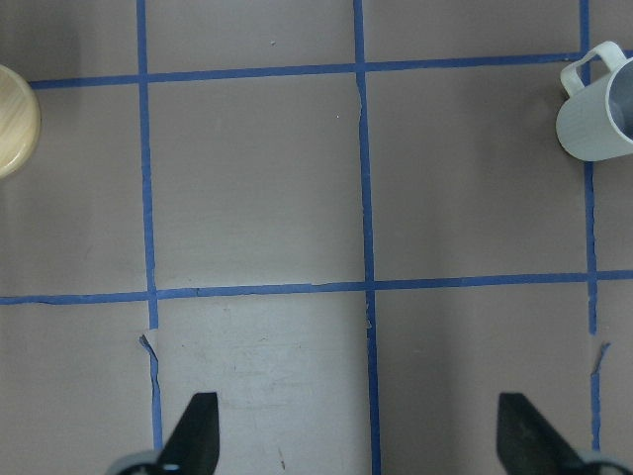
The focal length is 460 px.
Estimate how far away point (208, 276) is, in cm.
50.3
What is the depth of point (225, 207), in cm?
50.1
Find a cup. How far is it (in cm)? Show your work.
Pixel: (594, 121)
Endpoints: (594, 47), (594, 160)
Span in the image = 160 - 47 = 113 px
Actual span ~ 10.8 cm
Depth = focal length * actual span / span in the image = 460 * 10.8 / 113 = 44.0 cm
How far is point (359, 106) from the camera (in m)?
0.496
